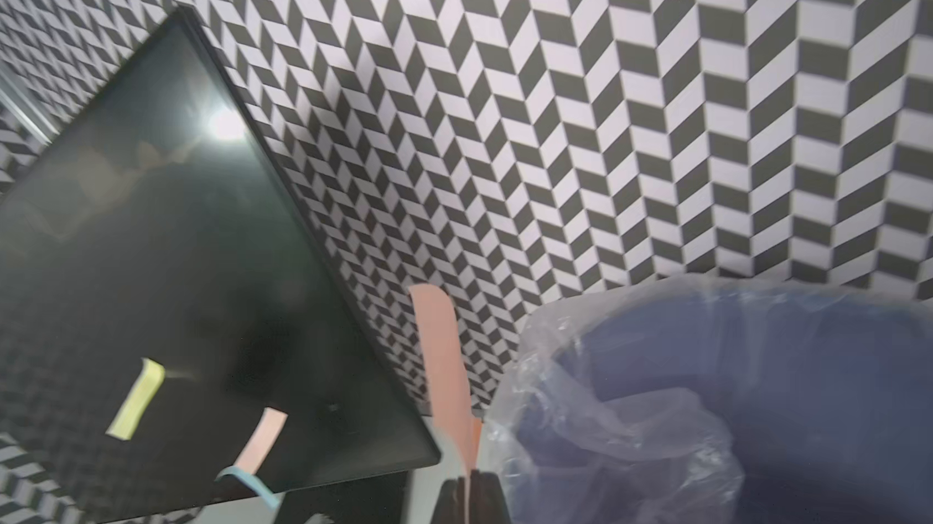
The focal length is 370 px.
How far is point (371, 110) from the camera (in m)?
0.38
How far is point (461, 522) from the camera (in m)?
0.08
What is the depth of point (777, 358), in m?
0.25
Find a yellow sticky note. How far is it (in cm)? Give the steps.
Location: (124, 425)
Endpoints: (118, 438), (156, 362)
Size in the image = √((156 − 118)² + (438 − 362)²) = 85 px
Physical size ≈ 8.1 cm
Depth = focal length × physical size ÷ size in the image = 370 × 8.1 ÷ 85 = 35.3 cm
